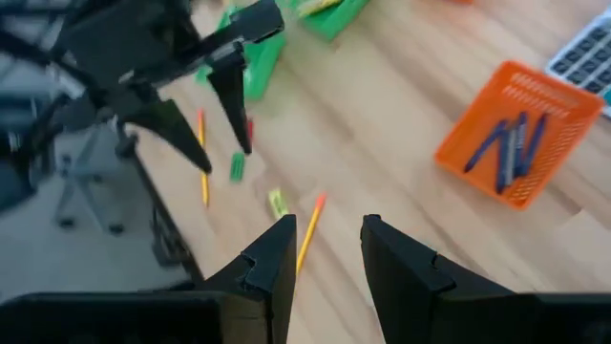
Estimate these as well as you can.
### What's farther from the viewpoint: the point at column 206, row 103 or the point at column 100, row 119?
The point at column 206, row 103.

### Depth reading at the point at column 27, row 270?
1.822 m.

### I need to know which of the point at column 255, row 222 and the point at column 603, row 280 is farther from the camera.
The point at column 255, row 222.

